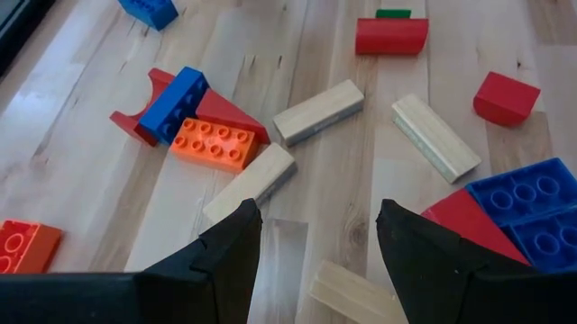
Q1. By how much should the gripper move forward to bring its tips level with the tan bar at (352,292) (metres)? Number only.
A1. 0.051

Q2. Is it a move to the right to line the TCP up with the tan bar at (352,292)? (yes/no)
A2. Yes.

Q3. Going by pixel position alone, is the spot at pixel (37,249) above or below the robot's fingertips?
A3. Below.

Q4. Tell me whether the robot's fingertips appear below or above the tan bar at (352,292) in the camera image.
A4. Above.

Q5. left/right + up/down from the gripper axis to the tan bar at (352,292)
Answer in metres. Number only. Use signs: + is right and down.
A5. [0.029, 0.085]

